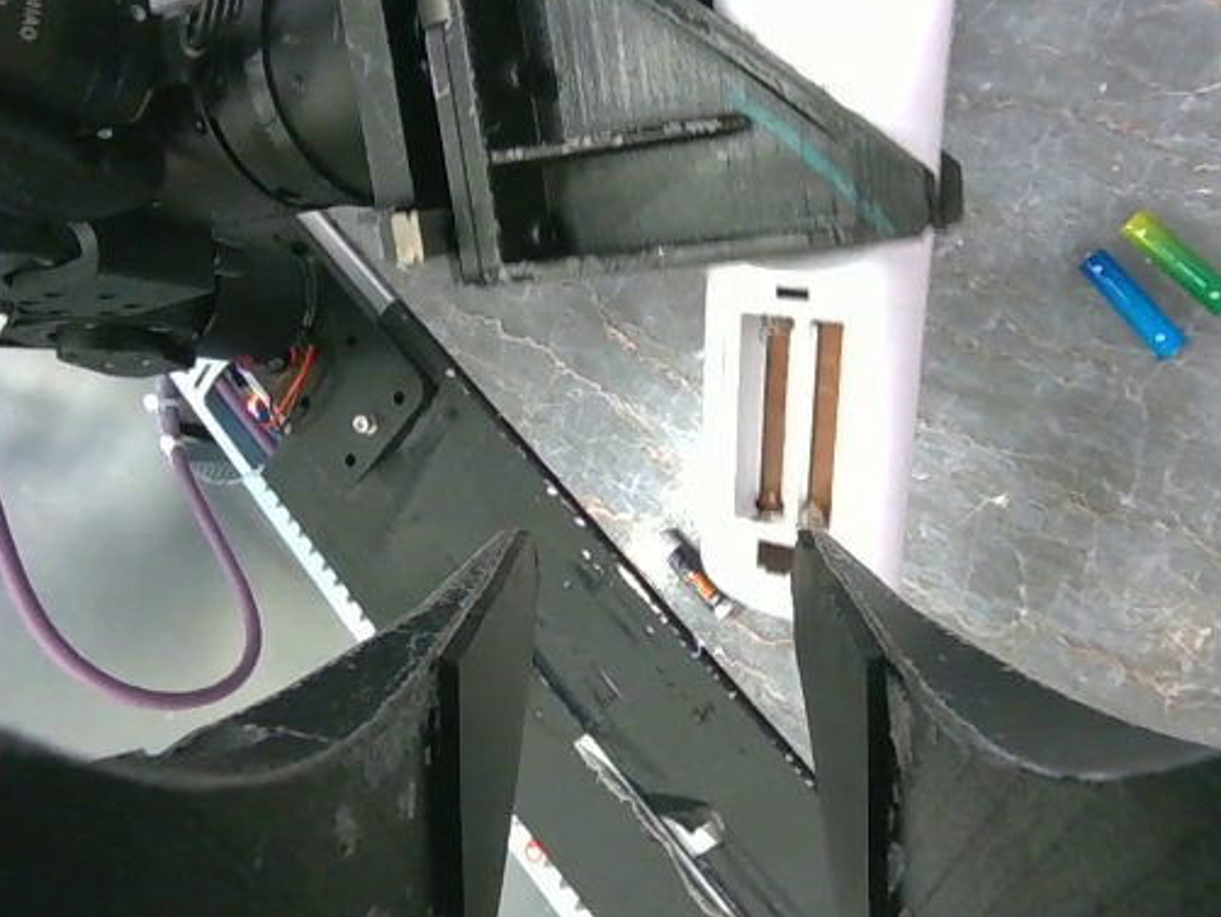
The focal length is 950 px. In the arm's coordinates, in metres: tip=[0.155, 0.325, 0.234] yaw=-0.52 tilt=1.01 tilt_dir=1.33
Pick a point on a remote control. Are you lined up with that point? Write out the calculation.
Remote control: pixel (796, 422)
Where the gripper would land if lowered straight down: (765, 536)
Gap right in the picture ≈ 0.009 m
Gap up in the picture ≈ 0.022 m
Picture right, in the arm's axes = (cos(yaw), sin(yaw)) = (cos(-0.52), sin(-0.52)) = (0.868, -0.497)
Picture up, in the arm's axes = (-sin(yaw), cos(yaw)) = (0.497, 0.868)
Move = gap right · picture right + gap up · picture up = 0.009 · (0.868, -0.497) + 0.022 · (0.497, 0.868) = (0.019, 0.015) m
New position = tip + move = (0.155, 0.325) + (0.019, 0.015) = (0.174, 0.340) m
Length of the move = √(0.019² + 0.015²) = 0.024 m
Lined up (within 0.02 m)? 0.024 ≥ 0.02, so no
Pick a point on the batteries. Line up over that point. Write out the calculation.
Batteries: pixel (1129, 302)
Where the gripper would land if lowered straight down: (765, 536)
Gap right in the picture ≈ 0.077 m
Gap up in the picture ≈ 0.071 m
Picture right, in the arm's axes = (cos(yaw), sin(yaw)) = (cos(-0.52), sin(-0.52)) = (0.868, -0.497)
Picture up, in the arm's axes = (-sin(yaw), cos(yaw)) = (0.497, 0.868)
Move = gap right · picture right + gap up · picture up = 0.077 · (0.868, -0.497) + 0.071 · (0.497, 0.868) = (0.102, 0.023) m
New position = tip + move = (0.155, 0.325) + (0.102, 0.023) = (0.257, 0.348) m
Length of the move = √(0.102² + 0.023²) = 0.105 m
Lined up before moving (within 0.02 m)? 0.105 ≥ 0.02, so no
